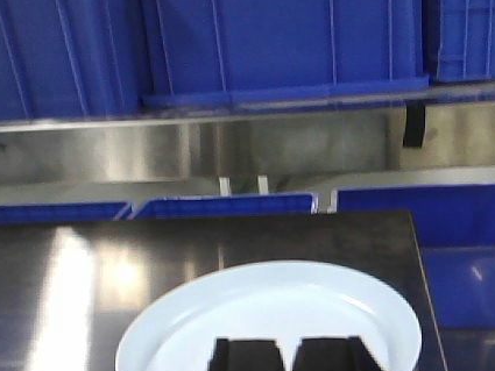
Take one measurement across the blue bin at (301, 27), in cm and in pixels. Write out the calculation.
True size ≈ 32.9 cm
Opposite edges: (147, 33), (419, 23)
Size in pixels = √((419 − 147)² + (33 − 23)²) = 272 px
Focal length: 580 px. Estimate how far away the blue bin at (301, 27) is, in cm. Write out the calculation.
Depth = focal length × true size ÷ size in pixels = 580 × 32.9 ÷ 272 = 70.2 cm
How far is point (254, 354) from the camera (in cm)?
10.8
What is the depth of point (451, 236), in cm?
124.2
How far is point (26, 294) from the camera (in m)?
0.470
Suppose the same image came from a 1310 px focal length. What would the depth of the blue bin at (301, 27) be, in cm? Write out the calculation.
Depth = focal length × true size ÷ size in pixels = 1310 × 32.9 ÷ 272 = 158.5 cm
